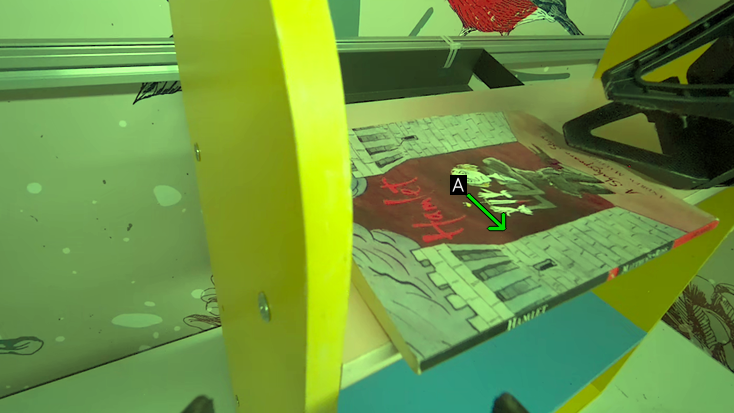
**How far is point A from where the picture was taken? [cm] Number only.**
16.0

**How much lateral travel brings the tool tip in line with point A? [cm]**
7.0 to the right

